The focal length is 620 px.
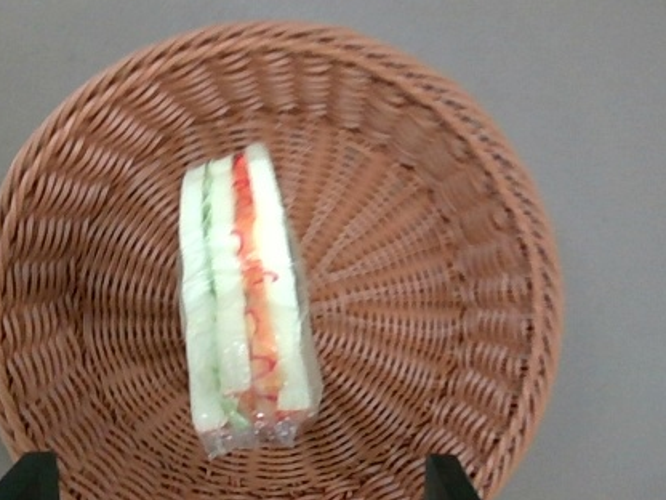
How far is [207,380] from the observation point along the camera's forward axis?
26.3 centimetres

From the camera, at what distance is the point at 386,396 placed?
0.357 meters

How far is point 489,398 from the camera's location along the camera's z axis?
33.5cm

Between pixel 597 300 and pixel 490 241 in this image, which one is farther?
pixel 597 300

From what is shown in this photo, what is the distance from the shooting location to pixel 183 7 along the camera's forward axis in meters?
0.346

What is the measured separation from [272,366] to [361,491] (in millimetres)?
127

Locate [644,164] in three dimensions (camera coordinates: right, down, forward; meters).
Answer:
(0.183, -0.050, 0.379)

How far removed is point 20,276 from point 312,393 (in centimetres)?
16.3

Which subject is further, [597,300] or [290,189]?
[597,300]

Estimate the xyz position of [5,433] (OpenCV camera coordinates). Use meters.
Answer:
(-0.165, 0.093, 0.300)

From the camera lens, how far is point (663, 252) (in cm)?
38.4

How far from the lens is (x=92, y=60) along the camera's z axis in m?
0.343

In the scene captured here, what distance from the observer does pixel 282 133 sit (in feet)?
1.137

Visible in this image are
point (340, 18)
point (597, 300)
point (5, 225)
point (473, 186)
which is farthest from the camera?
point (597, 300)

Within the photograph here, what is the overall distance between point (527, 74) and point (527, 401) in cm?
18.5

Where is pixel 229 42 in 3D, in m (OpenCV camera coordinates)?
(-0.050, -0.100, 0.298)

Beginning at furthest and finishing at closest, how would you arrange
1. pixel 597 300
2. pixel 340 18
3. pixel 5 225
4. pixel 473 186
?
pixel 597 300
pixel 340 18
pixel 473 186
pixel 5 225

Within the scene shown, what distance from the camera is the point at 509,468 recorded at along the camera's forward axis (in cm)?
32.2

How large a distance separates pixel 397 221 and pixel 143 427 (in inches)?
7.30

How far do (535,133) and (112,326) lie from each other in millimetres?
267

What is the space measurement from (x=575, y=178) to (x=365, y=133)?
129 mm

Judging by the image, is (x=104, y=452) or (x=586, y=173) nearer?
(x=104, y=452)

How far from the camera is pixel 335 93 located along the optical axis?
1.072 feet
